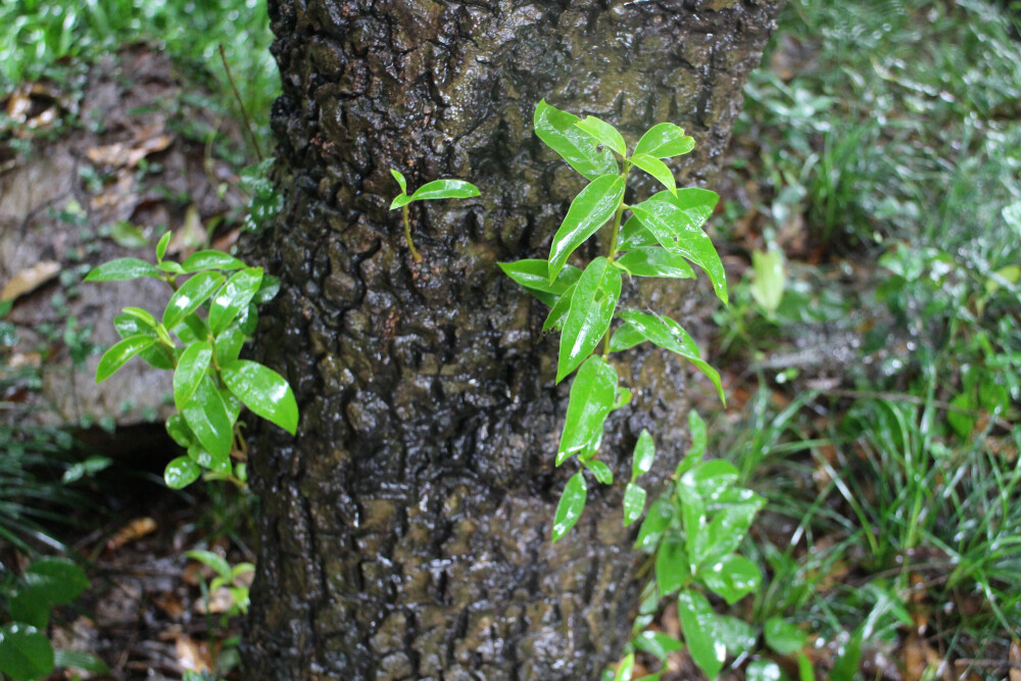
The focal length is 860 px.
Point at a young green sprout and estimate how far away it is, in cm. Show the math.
Pixel: (428, 194)
Opposite edges: (401, 214), (462, 180)
Apparent size = √((462 - 401)² + (214 - 180)²) = 70 px
Physical size ≈ 4.2 cm
Distance = focal length × physical size / apparent size = 860 × 4.2 / 70 = 51.6 cm
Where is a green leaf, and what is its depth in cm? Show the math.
Pixel: (588, 314)
Opposite edges: (558, 382), (605, 258)
Apparent size = √((605 - 558)² + (382 - 258)²) = 133 px
Physical size ≈ 7.6 cm
Distance = focal length × physical size / apparent size = 860 × 7.6 / 133 = 49.1 cm
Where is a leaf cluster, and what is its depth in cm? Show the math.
Pixel: (601, 282)
Opposite edges: (562, 536), (623, 138)
Apparent size = √((623 - 562)² + (536 - 138)²) = 403 px
Physical size ≈ 23.8 cm
Distance = focal length × physical size / apparent size = 860 × 23.8 / 403 = 50.8 cm
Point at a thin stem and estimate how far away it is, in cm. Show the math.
Pixel: (240, 103)
Opposite edges: (219, 45), (261, 161)
Apparent size = √((261 - 219)² + (161 - 45)²) = 123 px
Physical size ≈ 10.6 cm
Distance = focal length × physical size / apparent size = 860 × 10.6 / 123 = 74.1 cm
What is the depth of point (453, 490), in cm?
63.8
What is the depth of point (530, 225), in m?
0.575
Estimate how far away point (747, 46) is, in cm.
56.4
